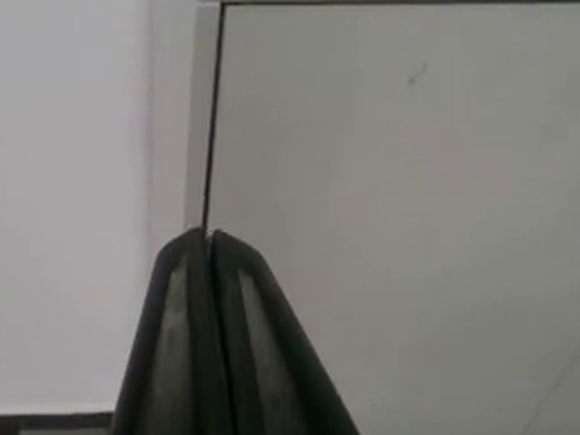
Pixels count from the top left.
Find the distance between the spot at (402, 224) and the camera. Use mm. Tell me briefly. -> Around 356 mm.
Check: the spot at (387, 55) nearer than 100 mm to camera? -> No.
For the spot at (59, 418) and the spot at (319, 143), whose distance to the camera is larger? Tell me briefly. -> The spot at (59, 418) is farther.
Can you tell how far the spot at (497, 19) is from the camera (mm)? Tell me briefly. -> Around 295 mm.
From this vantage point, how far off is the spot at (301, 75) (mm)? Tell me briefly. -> 288 mm or so.
